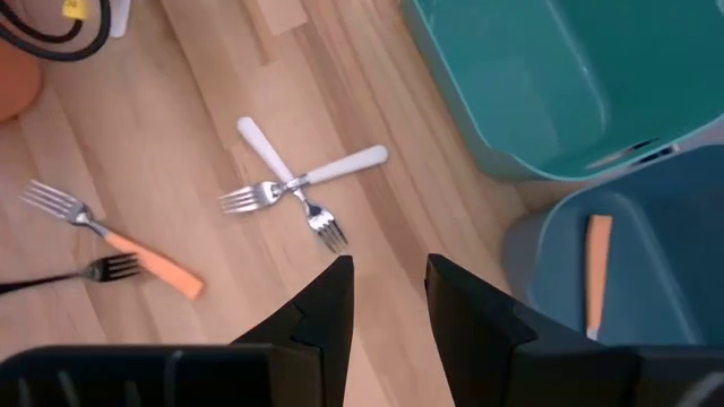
<question>If this photo were flipped top-to-bottom, on which side would the orange handle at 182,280 appear, right or left?</question>
<answer>Left.</answer>
<question>If the arm jogs its gripper a bit to the right in the camera image, does that move it away from or toward the orange handle?</question>
<answer>Away from.</answer>
<question>Would rotating the camera to the right push the teal bin at 579,80 further from the centre of view?</question>
<answer>No.</answer>
